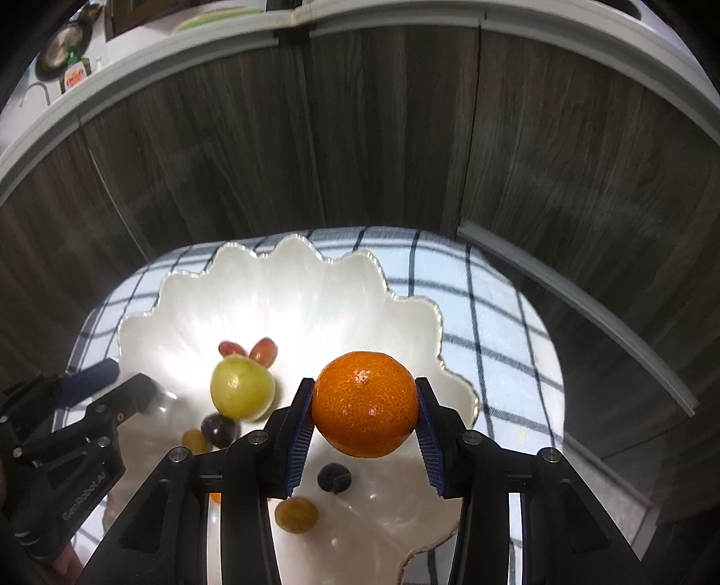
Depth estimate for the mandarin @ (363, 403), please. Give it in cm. 9.0 cm
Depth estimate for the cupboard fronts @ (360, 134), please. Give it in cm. 44.1 cm
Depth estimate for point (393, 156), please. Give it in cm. 42.8 cm
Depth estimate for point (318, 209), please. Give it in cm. 69.5 cm
